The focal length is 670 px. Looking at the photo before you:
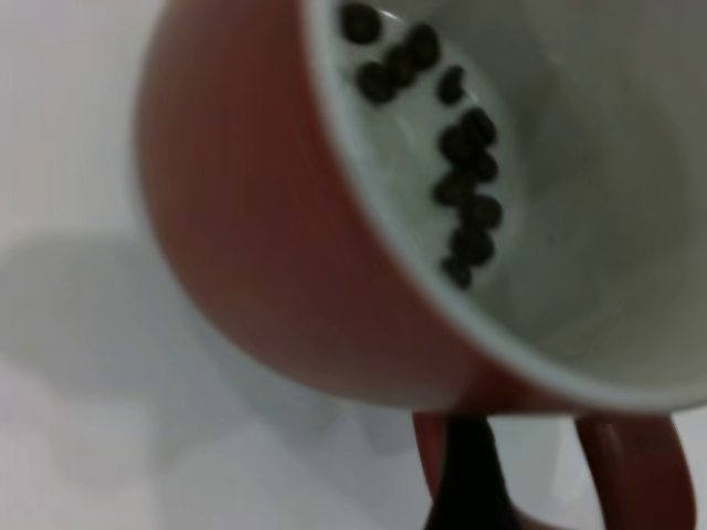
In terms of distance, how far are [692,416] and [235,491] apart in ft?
0.501

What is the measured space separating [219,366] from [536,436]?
9.5 centimetres

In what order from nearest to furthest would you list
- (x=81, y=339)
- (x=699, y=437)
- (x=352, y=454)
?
(x=81, y=339), (x=352, y=454), (x=699, y=437)

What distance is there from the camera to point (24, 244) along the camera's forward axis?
0.453 ft

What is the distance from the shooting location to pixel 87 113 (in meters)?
0.144

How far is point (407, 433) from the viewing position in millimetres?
174

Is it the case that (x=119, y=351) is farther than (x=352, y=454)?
No

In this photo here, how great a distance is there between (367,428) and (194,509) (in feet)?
0.149

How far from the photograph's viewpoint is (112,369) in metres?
0.144

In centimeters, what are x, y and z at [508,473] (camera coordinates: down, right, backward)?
(5.6, 4.5, -18.8)

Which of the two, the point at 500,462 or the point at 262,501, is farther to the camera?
the point at 500,462

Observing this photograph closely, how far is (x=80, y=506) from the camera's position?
0.141m

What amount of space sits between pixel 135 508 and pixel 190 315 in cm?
4.3

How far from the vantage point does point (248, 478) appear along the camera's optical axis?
0.156 m

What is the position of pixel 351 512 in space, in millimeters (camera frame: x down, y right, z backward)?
(60, 1, -167)

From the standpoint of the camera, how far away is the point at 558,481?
0.640ft

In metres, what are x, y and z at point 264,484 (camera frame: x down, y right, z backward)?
(0.050, -0.019, -0.158)

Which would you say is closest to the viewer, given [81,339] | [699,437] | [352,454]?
[81,339]

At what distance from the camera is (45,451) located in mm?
138

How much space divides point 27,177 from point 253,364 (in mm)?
63

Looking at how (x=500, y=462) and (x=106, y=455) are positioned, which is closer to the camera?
(x=106, y=455)

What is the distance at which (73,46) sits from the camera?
14.3cm
